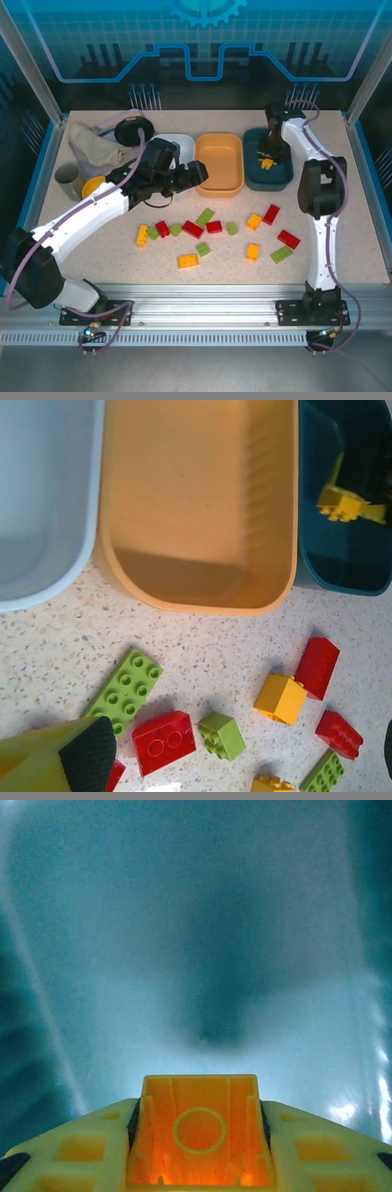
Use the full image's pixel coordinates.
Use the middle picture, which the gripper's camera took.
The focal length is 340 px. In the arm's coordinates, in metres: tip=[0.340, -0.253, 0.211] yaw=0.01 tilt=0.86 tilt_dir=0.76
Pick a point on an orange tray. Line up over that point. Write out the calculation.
Orange tray: at (198, 505)
Where the gripper would land: (73, 672)
Offset right in the picture ≈ 0.097 m
Offset up in the picture ≈ 0.145 m
Picture right, in the arm's axes = (cos(yaw), sin(yaw)) = (cos(0.01), sin(0.01)) = (1.000, 0.010)
Picture up, in the arm's axes = (-sin(yaw), cos(yaw)) = (-0.010, 1.000)
Move = offset right × picture right + offset up × picture up = 0.097 × (1.000, 0.010) + 0.145 × (-0.010, 1.000) = (0.096, 0.146) m
New position = tip + move = (0.340, -0.253) + (0.096, 0.146) = (0.436, -0.107) m
Distance to move = √(0.096² + 0.146²) = 0.175 m
Lined up to begin with (within 0.02 m)? 0.175 ≥ 0.02, so no
